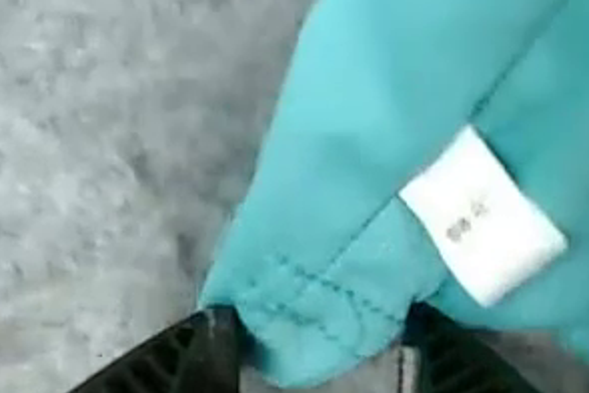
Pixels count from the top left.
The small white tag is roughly 1.1 centimetres across.
